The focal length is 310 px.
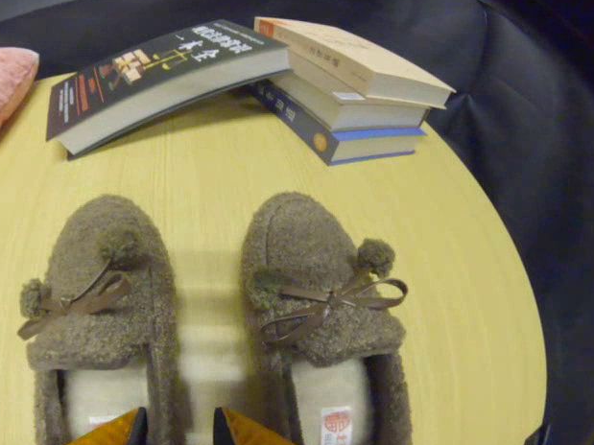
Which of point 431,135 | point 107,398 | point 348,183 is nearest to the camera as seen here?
point 107,398

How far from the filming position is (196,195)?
0.256 meters

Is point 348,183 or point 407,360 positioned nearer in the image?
point 407,360

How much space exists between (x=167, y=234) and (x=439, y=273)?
0.247m

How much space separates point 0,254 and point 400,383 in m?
0.307

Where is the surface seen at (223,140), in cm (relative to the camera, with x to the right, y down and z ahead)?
(-7.4, -10.5, 32.4)

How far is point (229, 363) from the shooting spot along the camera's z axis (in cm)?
16.8

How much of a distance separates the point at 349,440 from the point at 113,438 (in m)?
0.115

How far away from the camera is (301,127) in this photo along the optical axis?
350 millimetres

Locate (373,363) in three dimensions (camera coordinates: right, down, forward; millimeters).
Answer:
(48, 83, 150)

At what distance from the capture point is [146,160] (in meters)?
0.275

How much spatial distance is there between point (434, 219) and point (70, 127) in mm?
391

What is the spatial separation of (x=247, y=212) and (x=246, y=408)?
0.171m

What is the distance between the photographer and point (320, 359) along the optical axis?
5.19 inches

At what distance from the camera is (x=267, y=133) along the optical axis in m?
0.353

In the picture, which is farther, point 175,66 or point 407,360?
point 175,66

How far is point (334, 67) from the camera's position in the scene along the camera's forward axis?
300mm

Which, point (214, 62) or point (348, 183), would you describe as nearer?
point (214, 62)

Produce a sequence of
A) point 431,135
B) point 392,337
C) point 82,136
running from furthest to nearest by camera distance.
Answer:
point 431,135, point 82,136, point 392,337

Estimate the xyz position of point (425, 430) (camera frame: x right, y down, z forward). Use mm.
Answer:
(119, 163, 169)

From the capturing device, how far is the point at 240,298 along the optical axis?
20.1 cm

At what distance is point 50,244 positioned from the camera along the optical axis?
18.5 centimetres

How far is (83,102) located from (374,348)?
357 millimetres
